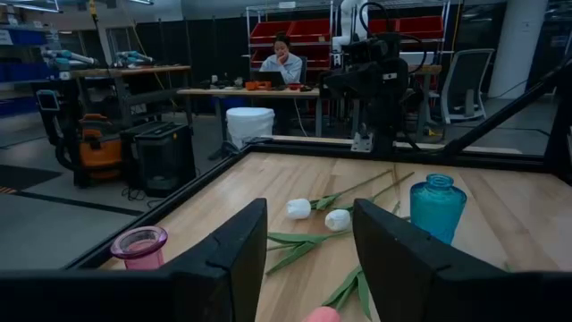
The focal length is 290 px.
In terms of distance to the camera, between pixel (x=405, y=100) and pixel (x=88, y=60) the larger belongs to pixel (x=88, y=60).
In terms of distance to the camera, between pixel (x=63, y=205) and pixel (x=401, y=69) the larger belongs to pixel (x=63, y=205).
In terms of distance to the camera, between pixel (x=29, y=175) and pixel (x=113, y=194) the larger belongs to pixel (x=29, y=175).
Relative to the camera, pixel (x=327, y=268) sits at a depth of 1.2 feet.
